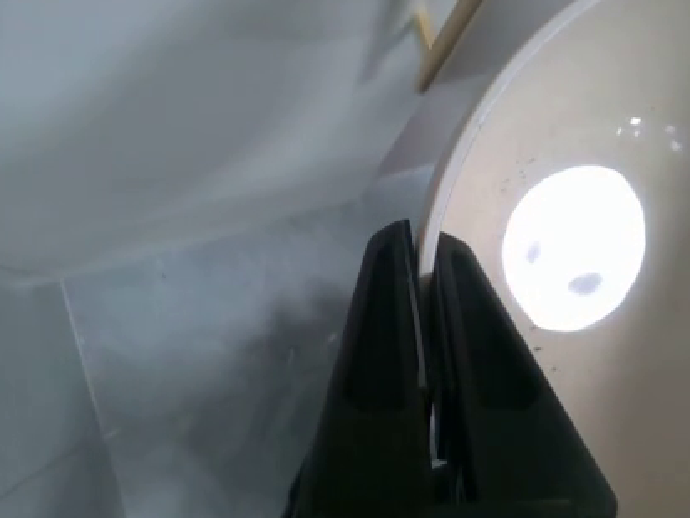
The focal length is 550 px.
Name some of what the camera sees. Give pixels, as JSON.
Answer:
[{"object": "brass handle", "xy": [456, 20]}]

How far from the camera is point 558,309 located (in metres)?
0.17

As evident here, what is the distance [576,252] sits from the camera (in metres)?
0.16

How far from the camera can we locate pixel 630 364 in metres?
0.16

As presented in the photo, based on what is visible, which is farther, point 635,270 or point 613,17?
point 635,270

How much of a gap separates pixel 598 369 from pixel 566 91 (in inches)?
3.37

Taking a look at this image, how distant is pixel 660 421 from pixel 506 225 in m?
0.07

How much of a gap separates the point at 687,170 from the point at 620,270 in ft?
0.12

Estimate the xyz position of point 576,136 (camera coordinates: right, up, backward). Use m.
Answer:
(0.064, 0.034, -0.147)

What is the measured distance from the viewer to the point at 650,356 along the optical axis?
16.2 centimetres

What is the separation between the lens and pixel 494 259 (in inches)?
6.16

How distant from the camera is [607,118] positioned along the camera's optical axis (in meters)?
0.14

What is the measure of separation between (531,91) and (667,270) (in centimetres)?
7.9

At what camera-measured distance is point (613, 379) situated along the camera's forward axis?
16.2cm

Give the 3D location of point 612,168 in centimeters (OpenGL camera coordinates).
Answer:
(7.9, 2.7, -15.5)

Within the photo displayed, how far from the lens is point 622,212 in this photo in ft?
0.53
